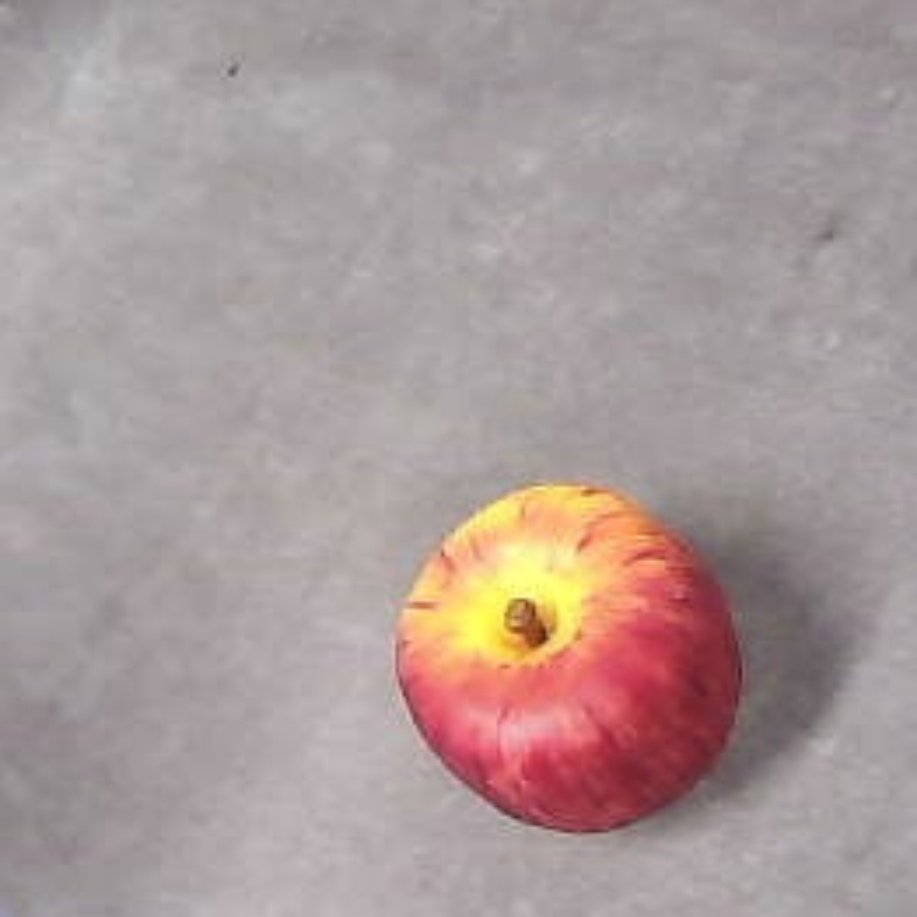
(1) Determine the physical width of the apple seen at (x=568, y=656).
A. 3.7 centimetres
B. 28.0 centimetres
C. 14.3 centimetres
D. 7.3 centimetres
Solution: D. 7.3 centimetres
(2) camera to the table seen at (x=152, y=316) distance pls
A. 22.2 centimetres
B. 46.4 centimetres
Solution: B. 46.4 centimetres
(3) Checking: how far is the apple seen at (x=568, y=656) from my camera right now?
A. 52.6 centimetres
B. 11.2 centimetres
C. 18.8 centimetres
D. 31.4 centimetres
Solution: D. 31.4 centimetres
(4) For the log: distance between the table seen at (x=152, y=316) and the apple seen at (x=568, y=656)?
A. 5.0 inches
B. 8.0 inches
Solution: B. 8.0 inches
